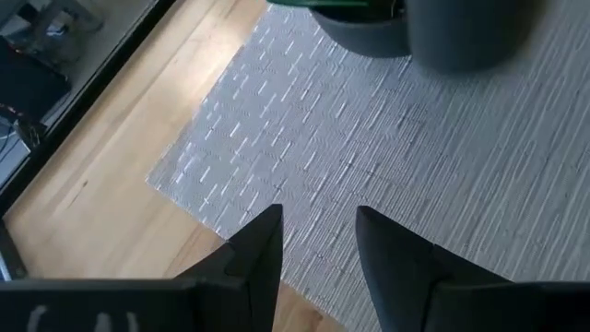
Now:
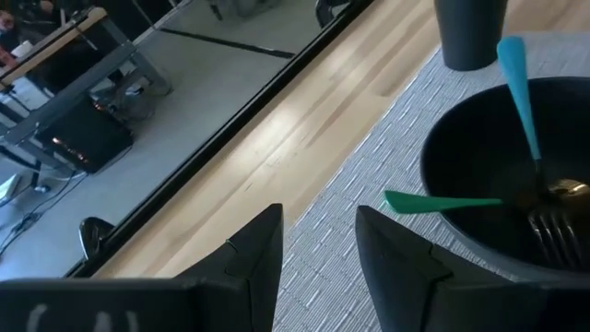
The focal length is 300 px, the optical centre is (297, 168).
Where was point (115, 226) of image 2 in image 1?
[54, 123]
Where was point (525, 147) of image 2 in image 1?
out of view
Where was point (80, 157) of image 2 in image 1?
[12, 110]
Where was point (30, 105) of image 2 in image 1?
out of view
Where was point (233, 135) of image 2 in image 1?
[157, 22]
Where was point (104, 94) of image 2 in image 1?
[20, 35]
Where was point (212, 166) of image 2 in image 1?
[140, 54]
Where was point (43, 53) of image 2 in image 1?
out of view
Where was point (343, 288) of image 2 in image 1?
[259, 115]
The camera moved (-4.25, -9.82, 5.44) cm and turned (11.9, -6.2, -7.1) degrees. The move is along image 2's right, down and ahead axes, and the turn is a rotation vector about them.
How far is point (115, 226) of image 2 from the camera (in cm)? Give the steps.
Same point in image 1: (54, 123)
Lens distortion: small
Without the rotation = (54, 123) rotated by (-11.9, 6.2, 7.1) degrees = (110, 161)
Parallax in y = 161 - 226 = -65 px
Pixels from centre = 161 - 168 = -7 px
Depth = (focal length × move down - pixels from centre × move ahead) / parallax = (300 × (-9.82) - (-7) × 5.44) / (-65) = (-2946 - (-38.08)) / (-65) = -2907.92 / (-65) = 44.7 cm
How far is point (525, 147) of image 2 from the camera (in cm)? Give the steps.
Same point in image 1: out of view, so can't triangulate
Depth by eye ≈ 23.4 cm
